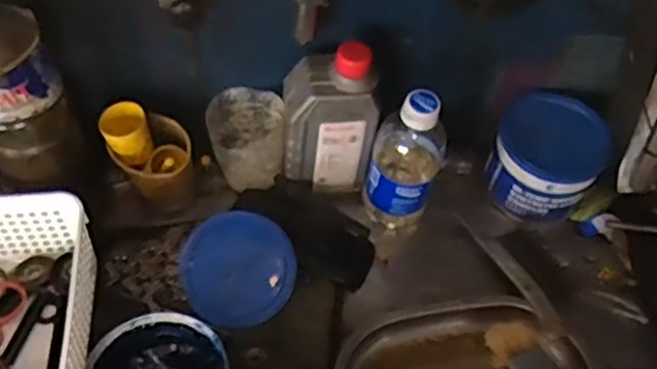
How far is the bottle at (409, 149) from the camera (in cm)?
63.4
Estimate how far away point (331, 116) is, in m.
0.607
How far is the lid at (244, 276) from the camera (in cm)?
61.5
